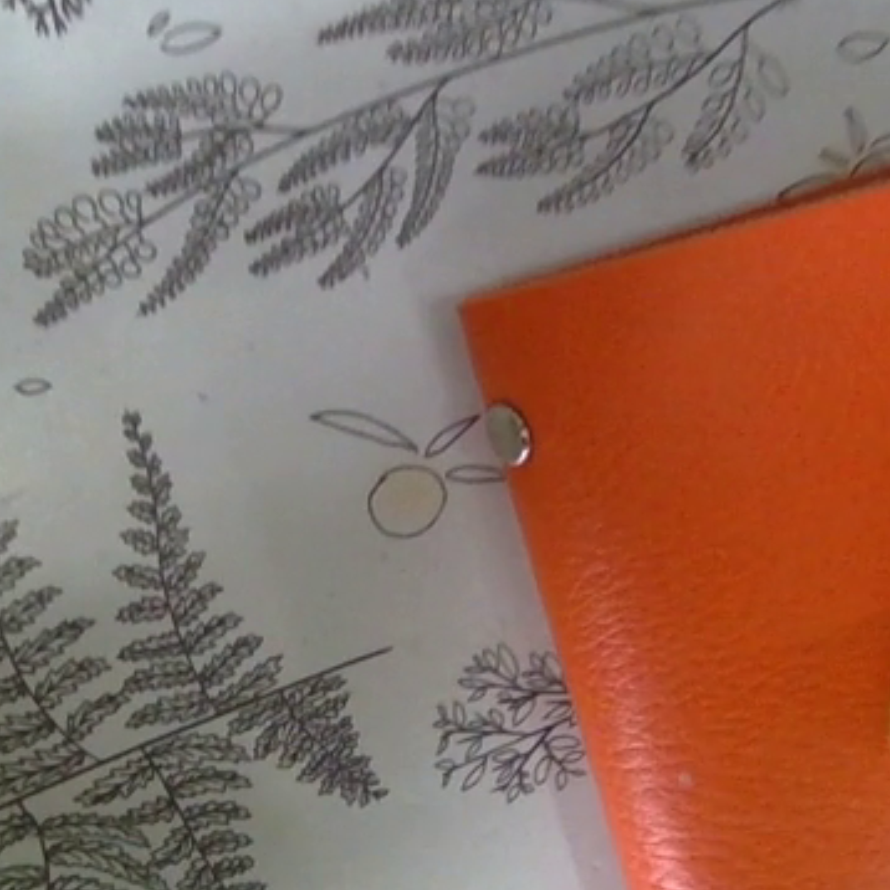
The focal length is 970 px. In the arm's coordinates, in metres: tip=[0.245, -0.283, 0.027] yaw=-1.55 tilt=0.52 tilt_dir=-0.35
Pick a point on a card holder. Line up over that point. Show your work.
Card holder: at (839, 426)
Spot straight below the gripper: (387, 658)
Offset right in the picture: about 0.041 m
Offset up in the picture: about 0.025 m
Picture right, in the arm's axes = (cos(yaw), sin(yaw)) = (cos(-1.55), sin(-1.55)) = (0.021, -1.000)
Picture up, in the arm's axes = (-sin(yaw), cos(yaw)) = (1.000, 0.021)
Move = offset right * picture right + offset up * picture up = 0.041 * (0.021, -1.000) + 0.025 * (1.000, 0.021) = (0.026, -0.040) m
Target = tip + move = (0.245, -0.283) + (0.026, -0.040) = (0.271, -0.323) m
Length of the move = sqrt(0.026^2 + (-0.040)^2) = 0.048 m
Lined up to begin with (within 0.02 m)? 0.048 >= 0.02, so no
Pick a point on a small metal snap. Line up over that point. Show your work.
Small metal snap: at (508, 426)
Spot straight below the gripper: (387, 658)
Offset right in the picture: about 0.011 m
Offset up in the picture: about 0.026 m
Picture right, in the arm's axes = (cos(yaw), sin(yaw)) = (cos(-1.55), sin(-1.55)) = (0.021, -1.000)
Picture up, in the arm's axes = (-sin(yaw), cos(yaw)) = (1.000, 0.021)
Move = offset right * picture right + offset up * picture up = 0.011 * (0.021, -1.000) + 0.026 * (1.000, 0.021) = (0.026, -0.010) m
Target = tip + move = (0.245, -0.283) + (0.026, -0.010) = (0.271, -0.293) m
Length of the move = sqrt(0.026^2 + (-0.010)^2) = 0.028 m
Lined up to begin with (within 0.02 m)? 0.028 >= 0.02, so no
